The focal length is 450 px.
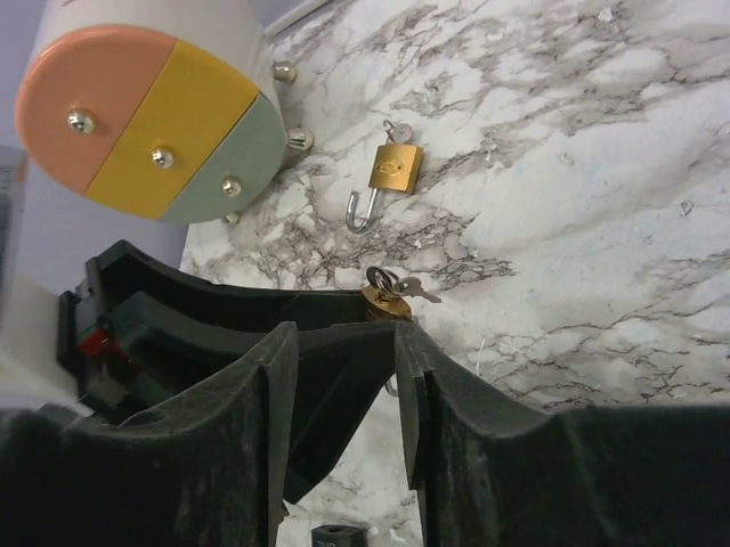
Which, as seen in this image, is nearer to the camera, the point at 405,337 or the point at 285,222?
the point at 405,337

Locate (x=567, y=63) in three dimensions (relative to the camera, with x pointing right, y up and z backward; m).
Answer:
(0.142, 0.150, -0.314)

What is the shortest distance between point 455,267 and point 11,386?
282 mm

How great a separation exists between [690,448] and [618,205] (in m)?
0.275

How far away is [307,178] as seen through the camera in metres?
0.505

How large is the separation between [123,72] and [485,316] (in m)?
0.354

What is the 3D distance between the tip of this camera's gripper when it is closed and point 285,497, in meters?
0.071

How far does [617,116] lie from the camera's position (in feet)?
0.926

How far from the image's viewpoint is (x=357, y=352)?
0.587ft

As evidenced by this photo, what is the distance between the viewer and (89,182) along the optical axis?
1.513 feet

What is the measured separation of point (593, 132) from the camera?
290 millimetres

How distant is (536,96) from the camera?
12.82 inches

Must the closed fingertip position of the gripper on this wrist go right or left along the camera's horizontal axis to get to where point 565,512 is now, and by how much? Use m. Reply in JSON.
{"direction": "right", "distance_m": 0.023}

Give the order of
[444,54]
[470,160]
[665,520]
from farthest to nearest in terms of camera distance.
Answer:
[444,54] > [470,160] > [665,520]

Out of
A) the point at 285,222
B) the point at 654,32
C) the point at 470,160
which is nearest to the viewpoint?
the point at 654,32

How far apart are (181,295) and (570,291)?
0.737 feet

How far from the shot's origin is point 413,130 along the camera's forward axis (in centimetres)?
40.4

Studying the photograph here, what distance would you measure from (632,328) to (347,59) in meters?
0.410

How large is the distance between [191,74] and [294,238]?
0.614 feet

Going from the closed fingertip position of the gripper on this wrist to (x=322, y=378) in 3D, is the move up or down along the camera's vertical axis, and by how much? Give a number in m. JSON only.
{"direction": "down", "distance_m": 0.021}

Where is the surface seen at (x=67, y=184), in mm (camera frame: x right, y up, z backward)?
(-308, 94, -458)

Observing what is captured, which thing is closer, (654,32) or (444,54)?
(654,32)

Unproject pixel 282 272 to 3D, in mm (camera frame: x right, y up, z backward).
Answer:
(-94, 3, -496)

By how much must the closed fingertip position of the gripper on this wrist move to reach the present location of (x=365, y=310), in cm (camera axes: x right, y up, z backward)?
(0.6, 0.1, -7.4)

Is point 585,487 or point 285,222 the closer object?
point 585,487

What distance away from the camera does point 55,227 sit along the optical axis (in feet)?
1.994

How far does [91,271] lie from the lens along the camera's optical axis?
0.519 feet
